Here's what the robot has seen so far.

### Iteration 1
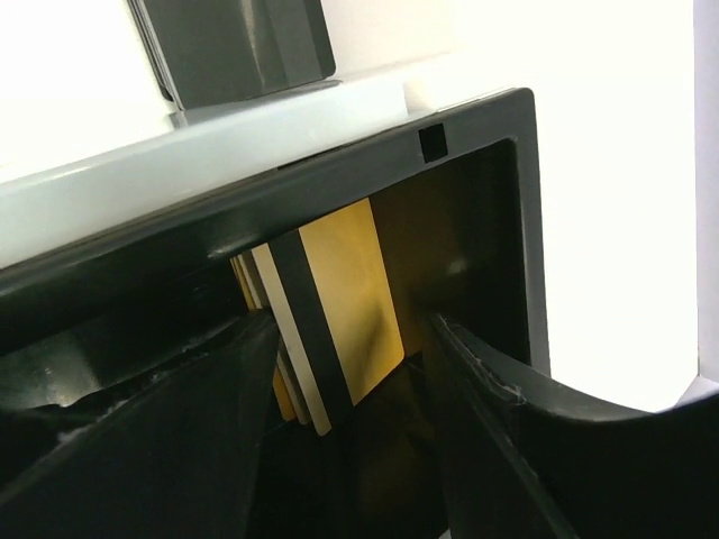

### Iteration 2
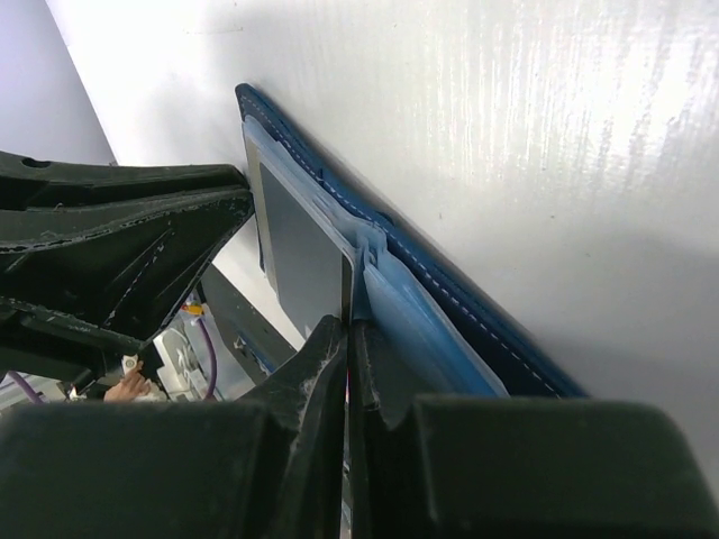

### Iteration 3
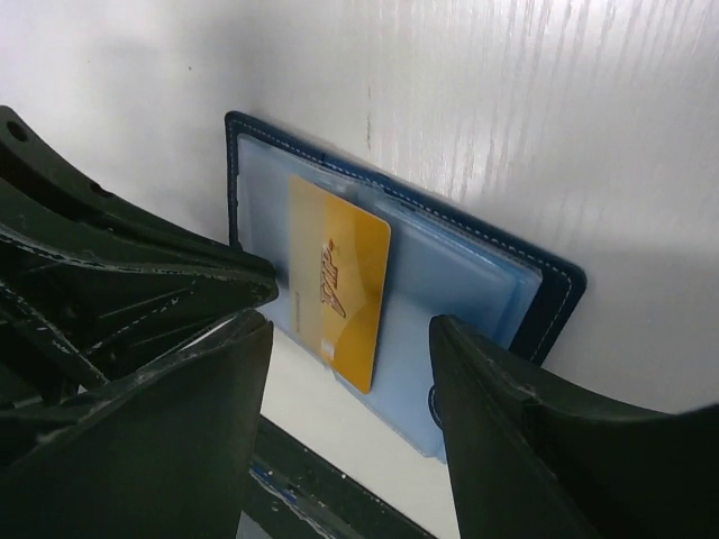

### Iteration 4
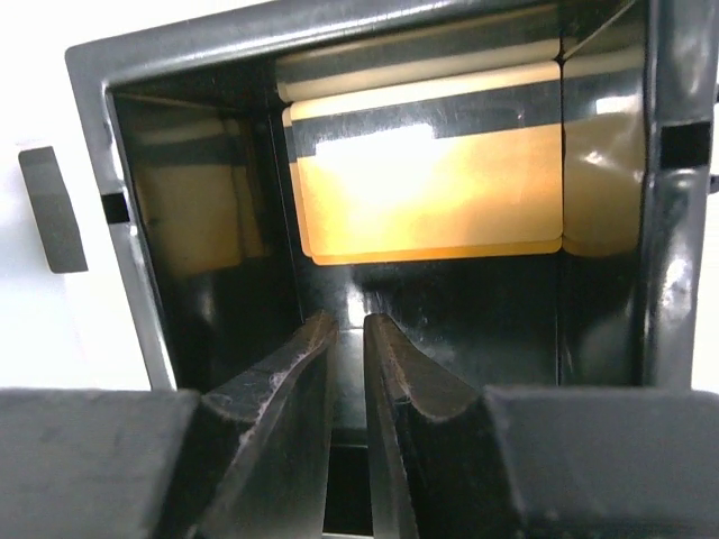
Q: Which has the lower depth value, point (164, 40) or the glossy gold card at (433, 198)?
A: Point (164, 40).
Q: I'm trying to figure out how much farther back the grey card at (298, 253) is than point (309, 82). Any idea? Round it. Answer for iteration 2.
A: 0.04m.
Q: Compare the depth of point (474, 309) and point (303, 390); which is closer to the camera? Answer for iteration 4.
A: Point (303, 390).
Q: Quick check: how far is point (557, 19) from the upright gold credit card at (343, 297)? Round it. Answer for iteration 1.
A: 0.19m.
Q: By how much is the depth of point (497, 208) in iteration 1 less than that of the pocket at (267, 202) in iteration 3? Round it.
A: 0.08m.
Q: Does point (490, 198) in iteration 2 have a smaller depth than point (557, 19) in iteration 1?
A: Yes.
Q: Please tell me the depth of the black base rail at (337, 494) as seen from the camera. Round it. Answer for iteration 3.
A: 0.26m.
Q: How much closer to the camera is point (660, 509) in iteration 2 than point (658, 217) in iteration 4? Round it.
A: 0.05m.
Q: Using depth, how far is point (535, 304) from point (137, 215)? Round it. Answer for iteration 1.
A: 0.11m.
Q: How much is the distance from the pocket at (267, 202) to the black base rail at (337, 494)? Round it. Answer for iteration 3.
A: 0.18m.
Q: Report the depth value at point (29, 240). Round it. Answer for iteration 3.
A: 0.14m.
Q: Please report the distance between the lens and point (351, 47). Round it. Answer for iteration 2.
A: 0.10m.
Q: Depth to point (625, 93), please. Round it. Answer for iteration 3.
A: 0.11m.
